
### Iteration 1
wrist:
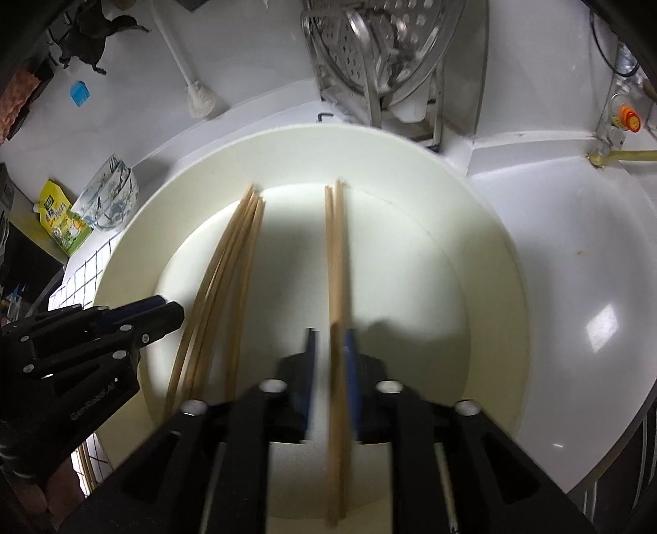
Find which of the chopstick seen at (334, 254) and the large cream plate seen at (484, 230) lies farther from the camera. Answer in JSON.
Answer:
{"estimate": "chopstick"}
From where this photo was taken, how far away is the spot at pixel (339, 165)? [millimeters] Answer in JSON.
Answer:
{"estimate_mm": 188}

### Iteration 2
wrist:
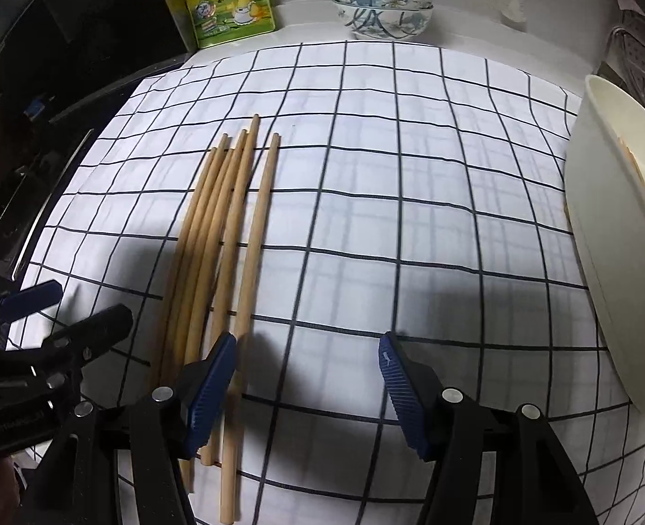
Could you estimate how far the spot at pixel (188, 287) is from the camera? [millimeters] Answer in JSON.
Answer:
{"estimate_mm": 145}
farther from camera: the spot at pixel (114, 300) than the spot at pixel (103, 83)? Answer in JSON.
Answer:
{"estimate": false}
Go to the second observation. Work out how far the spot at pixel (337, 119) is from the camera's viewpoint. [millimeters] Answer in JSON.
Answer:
{"estimate_mm": 195}
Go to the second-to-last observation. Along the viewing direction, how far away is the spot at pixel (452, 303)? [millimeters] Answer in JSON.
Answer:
{"estimate_mm": 148}

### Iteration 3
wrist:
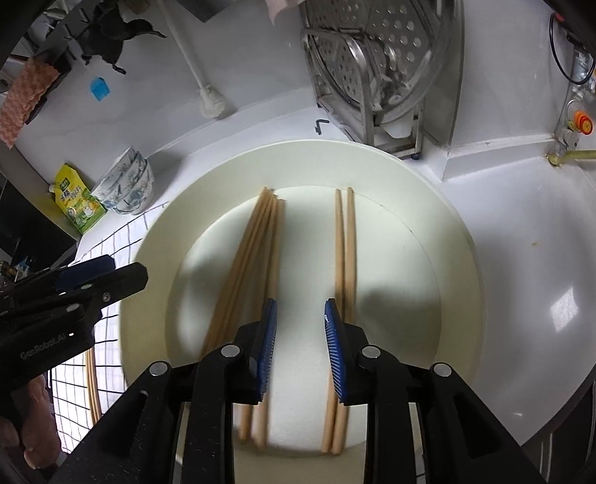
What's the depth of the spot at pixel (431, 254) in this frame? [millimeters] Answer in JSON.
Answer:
{"estimate_mm": 177}
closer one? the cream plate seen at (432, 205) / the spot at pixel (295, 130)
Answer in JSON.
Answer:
{"estimate": "cream plate seen at (432, 205)"}
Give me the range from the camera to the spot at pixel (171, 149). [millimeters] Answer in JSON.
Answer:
{"estimate_mm": 409}
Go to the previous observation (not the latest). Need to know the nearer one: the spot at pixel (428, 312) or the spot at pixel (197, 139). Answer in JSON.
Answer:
{"estimate": "spot at pixel (428, 312)"}
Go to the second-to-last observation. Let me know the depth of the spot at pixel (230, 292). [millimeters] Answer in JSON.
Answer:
{"estimate_mm": 144}
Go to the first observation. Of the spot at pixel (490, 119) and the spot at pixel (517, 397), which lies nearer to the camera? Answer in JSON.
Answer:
{"estimate": "spot at pixel (517, 397)"}
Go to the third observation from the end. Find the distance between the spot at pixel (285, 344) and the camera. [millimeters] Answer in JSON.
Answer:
{"estimate_mm": 158}
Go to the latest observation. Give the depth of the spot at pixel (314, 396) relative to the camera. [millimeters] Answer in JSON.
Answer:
{"estimate_mm": 151}
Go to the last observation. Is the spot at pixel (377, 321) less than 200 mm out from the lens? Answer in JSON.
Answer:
{"estimate": true}
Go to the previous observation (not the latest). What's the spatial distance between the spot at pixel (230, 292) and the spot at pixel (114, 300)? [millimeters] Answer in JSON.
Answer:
{"estimate_mm": 88}
